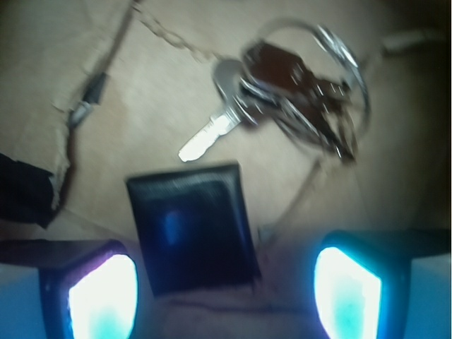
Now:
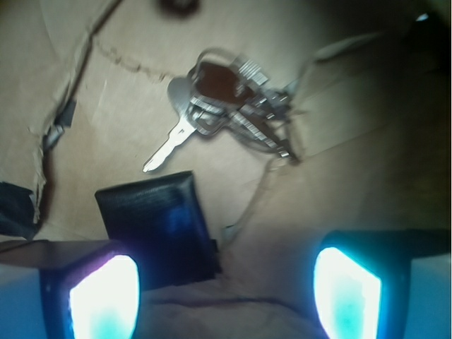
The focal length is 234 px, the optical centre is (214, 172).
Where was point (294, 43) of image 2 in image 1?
[356, 31]
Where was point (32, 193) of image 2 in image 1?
[52, 175]
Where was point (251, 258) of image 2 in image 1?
[288, 264]
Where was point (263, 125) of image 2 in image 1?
[319, 118]
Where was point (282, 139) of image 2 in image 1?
[337, 135]
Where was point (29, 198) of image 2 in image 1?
[48, 181]
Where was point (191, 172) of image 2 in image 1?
[237, 164]
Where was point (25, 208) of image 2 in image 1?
[43, 192]
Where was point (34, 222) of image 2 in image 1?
[53, 208]
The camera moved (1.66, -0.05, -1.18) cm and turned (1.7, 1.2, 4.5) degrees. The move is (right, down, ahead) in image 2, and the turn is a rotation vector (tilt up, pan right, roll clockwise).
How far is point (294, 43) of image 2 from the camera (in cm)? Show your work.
In image 1: (356, 31)
Lens distortion: too large to triangulate
Estimated depth ≈ 11.4 cm
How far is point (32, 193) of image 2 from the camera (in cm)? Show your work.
In image 1: (52, 175)
Lens distortion: too large to triangulate
Estimated depth ≈ 10.7 cm
